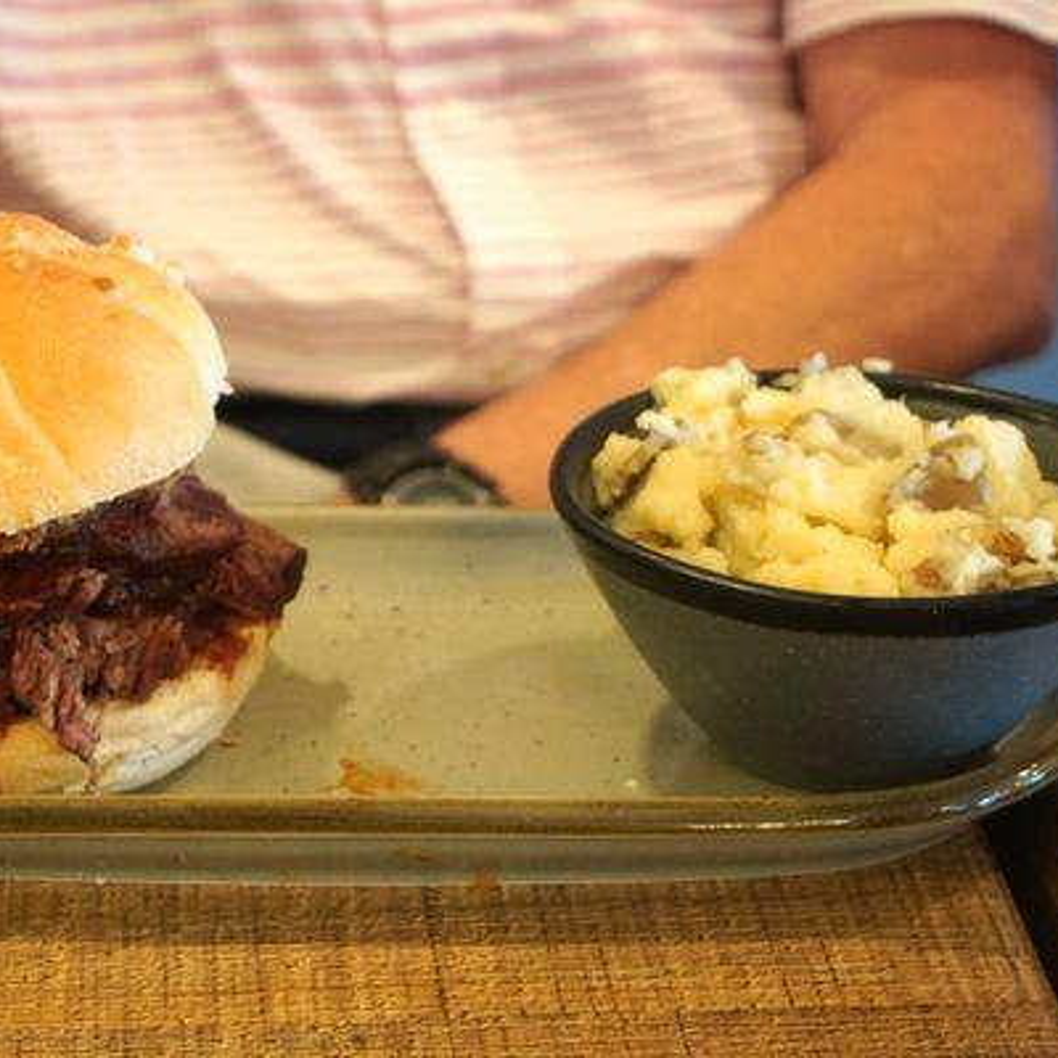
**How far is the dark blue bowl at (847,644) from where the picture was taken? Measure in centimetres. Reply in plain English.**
About 48 cm from the camera.

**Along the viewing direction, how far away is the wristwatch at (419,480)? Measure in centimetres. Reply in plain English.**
That's 70 cm.

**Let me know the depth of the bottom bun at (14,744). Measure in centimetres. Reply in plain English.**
About 50 cm from the camera.

